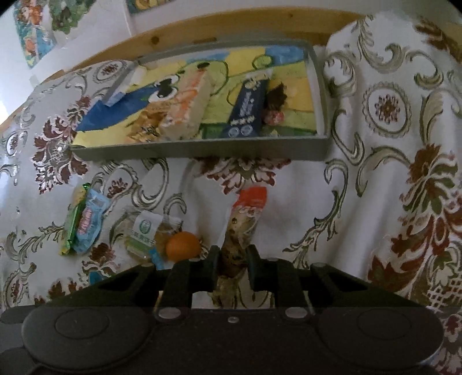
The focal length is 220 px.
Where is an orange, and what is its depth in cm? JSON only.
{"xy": [183, 245], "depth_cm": 21.3}
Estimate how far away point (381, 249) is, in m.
0.14
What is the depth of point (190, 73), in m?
0.34
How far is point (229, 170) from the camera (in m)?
0.23
